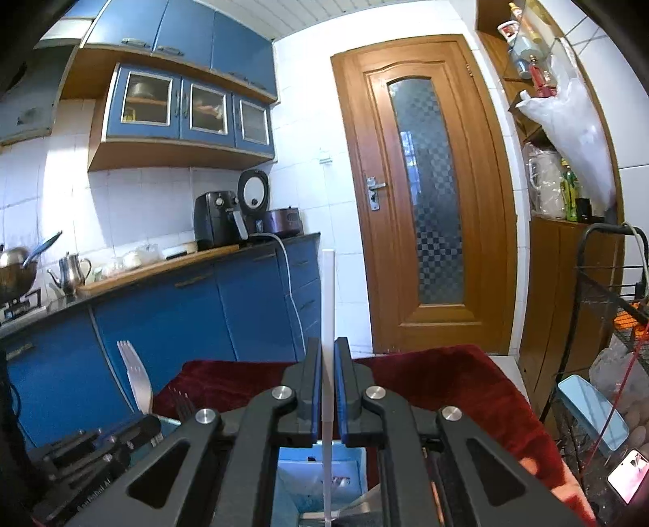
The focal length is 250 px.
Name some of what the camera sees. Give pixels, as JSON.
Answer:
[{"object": "wire rack", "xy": [609, 316]}, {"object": "box", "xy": [320, 478]}]

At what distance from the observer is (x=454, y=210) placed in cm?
111.3

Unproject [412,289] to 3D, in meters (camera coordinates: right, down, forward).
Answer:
(0.477, 0.043, 1.308)

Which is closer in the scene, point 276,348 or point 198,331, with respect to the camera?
point 198,331

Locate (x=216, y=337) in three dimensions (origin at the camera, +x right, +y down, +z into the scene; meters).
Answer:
(-0.389, 0.203, 0.818)

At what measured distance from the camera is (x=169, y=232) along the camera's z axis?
1105 mm

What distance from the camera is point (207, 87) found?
890 millimetres

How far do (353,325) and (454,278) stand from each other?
0.687m

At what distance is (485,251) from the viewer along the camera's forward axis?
42.84 inches

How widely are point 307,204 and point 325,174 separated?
0.218 meters

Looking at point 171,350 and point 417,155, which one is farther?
point 417,155

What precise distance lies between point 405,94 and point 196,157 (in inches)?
46.31

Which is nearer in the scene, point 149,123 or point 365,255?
point 149,123

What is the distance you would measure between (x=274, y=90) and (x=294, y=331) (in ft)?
5.054

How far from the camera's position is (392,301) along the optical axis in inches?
54.11

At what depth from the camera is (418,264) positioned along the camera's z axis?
1.264 meters

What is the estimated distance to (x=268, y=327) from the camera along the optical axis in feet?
3.547

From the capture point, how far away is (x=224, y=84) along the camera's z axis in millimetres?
953
